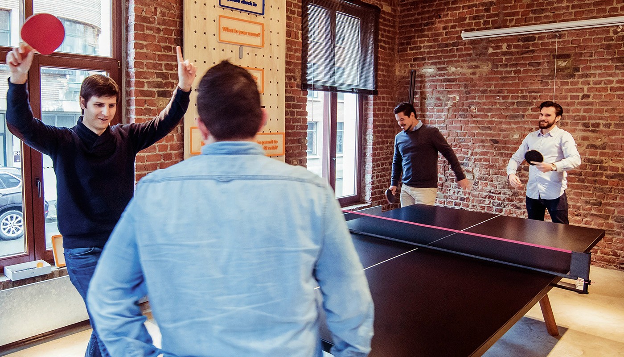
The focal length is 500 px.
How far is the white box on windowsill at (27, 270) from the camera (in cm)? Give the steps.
Opposite edges: (4, 274), (51, 265)
Actual size ≈ 30.9 cm
Size in pixels = √((51 - 4)² + (274 - 265)²) = 48 px
Depth = focal length · actual size / size in pixels = 500 · 30.9 / 48 = 321.9 cm
